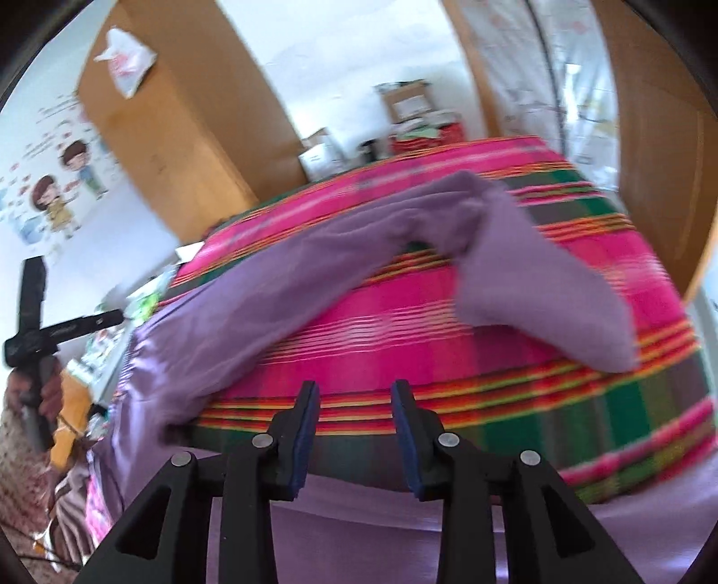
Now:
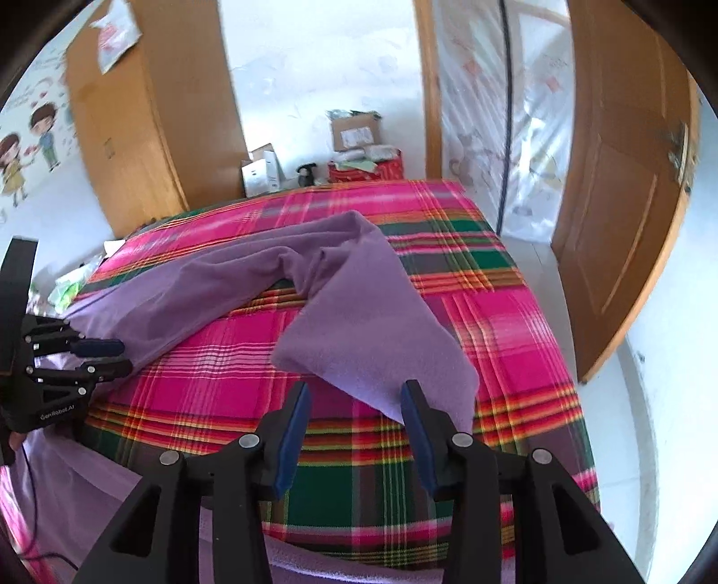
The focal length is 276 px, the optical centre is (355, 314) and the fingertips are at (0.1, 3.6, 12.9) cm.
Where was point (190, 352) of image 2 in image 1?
[329, 329]
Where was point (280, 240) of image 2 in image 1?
[400, 205]
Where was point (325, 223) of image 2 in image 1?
[439, 184]
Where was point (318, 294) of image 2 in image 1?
[478, 247]
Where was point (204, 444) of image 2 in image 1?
[378, 421]
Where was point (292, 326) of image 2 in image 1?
[473, 280]
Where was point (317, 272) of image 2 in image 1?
[453, 229]
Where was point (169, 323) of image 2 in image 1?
[296, 302]
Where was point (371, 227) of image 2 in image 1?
[488, 182]
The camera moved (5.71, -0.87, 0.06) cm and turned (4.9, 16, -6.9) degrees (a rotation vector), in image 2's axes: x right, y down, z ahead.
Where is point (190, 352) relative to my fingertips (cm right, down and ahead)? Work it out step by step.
Match in image 1: (329, 329)
Lens distortion: too large to triangulate
Depth by eye ≈ 19.7 cm
Right of the camera ≈ -13.7 cm
Down from the camera ≈ 3.1 cm
From the fingertips = (right, down, depth) − fingertips = (-13.7, 3.1, 19.7) − (0.1, 3.6, 12.9) = (-13.8, -0.5, 6.8) cm
Would closing now pinch that exact spot? no
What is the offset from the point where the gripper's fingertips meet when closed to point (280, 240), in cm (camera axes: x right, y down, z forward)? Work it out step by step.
Match in image 1: (400, 205)
Lens distortion: too large to triangulate
Depth by eye ≈ 26.6 cm
Right of the camera ≈ -7.7 cm
Down from the camera ≈ -7.5 cm
From the fingertips = (right, down, depth) − fingertips = (-7.7, -7.5, 26.6) − (0.1, 3.6, 12.9) = (-7.8, -11.1, 13.7) cm
Would closing now pinch that exact spot? no
